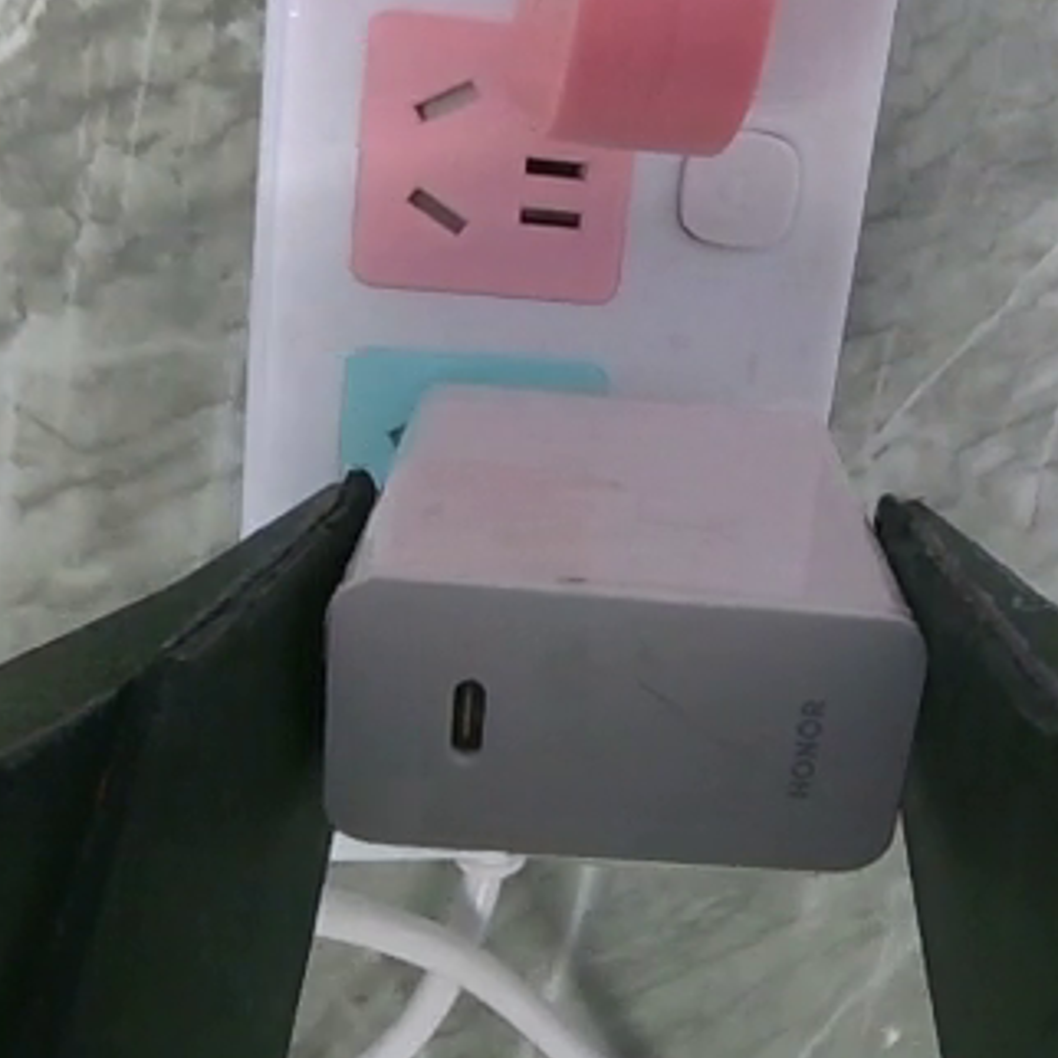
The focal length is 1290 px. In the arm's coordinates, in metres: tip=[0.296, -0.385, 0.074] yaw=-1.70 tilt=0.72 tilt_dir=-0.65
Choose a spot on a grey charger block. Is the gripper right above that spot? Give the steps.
Grey charger block: pixel (622, 635)
Going straight down, the gripper lands at: (627, 519)
Error right in the picture ~ -0.013 m
Error up in the picture ~ 0.003 m
Picture right, in the arm's axes = (cos(yaw), sin(yaw)) = (cos(-1.70), sin(-1.70)) = (-0.129, -0.992)
Picture up, in the arm's axes = (-sin(yaw), cos(yaw)) = (0.992, -0.129)
Move = error right * picture right + error up * picture up = -0.013 * (-0.129, -0.992) + 0.003 * (0.992, -0.129) = (0.005, 0.013) m
New position = tip + move = (0.296, -0.385) + (0.005, 0.013) = (0.301, -0.372) m
Length of the move = sqrt(0.005**2 + 0.013**2) = 0.014 m
Lined up (within 0.02 m)? 0.014 < 0.02, so yes
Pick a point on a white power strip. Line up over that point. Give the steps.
White power strip: pixel (708, 323)
Going straight down, the gripper lands at: (627, 519)
Error right in the picture ~ 0.022 m
Error up in the picture ~ 0.015 m
Picture right, in the arm's axes = (cos(yaw), sin(yaw)) = (cos(-1.70), sin(-1.70)) = (-0.129, -0.992)
Picture up, in the arm's axes = (-sin(yaw), cos(yaw)) = (0.992, -0.129)
Move = error right * picture right + error up * picture up = 0.022 * (-0.129, -0.992) + 0.015 * (0.992, -0.129) = (0.012, -0.024) m
New position = tip + move = (0.296, -0.385) + (0.012, -0.024) = (0.308, -0.409) m
Length of the move = sqrt(0.012**2 + (-0.024)**2) = 0.027 m
Already lined up (within 0.02 m)? 0.027 >= 0.02, so no
